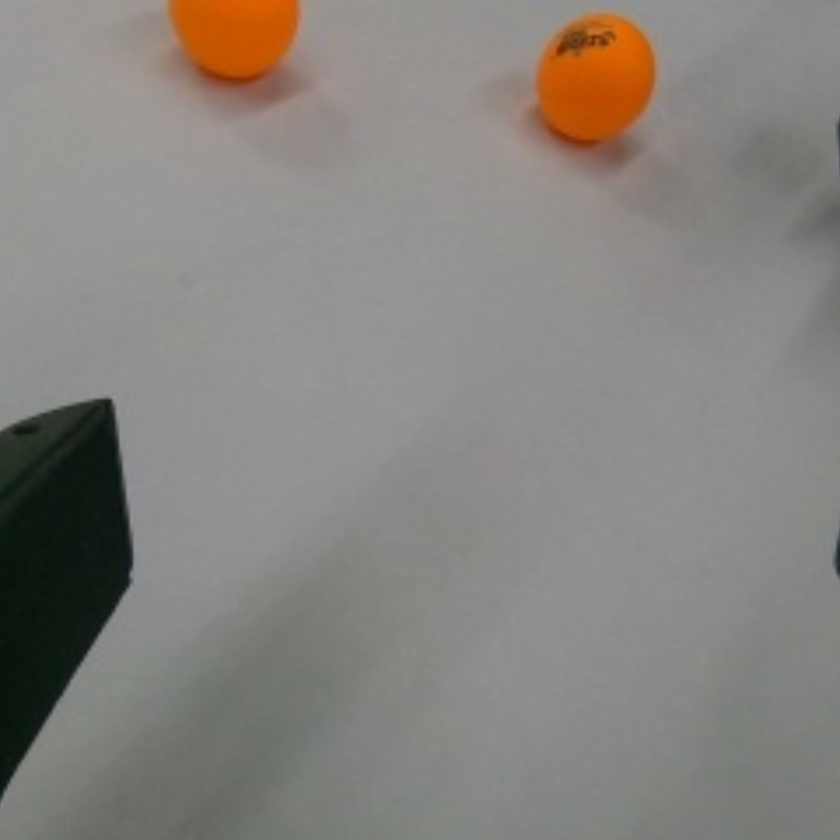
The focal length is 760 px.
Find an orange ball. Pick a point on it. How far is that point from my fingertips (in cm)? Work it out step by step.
Where the fingertips would meet: at (470, 433), depth: about 11.2 cm
Orange ball: at (239, 50), depth: about 23.1 cm
Ahead = object depth - fingertip depth = 23.1 - 11.2 = 11.9 cm
Right of the fingertips: about -6.0 cm
Down from the fingertips: about -11.5 cm
Distance = sqrt(ahead^2 + right^2 + down^2) = sqrt(11.9^2 + (-6.0)^2 + (-11.5)^2) = 17.6 cm
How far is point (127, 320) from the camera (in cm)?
18.5
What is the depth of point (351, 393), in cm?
18.9
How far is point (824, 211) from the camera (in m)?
0.28
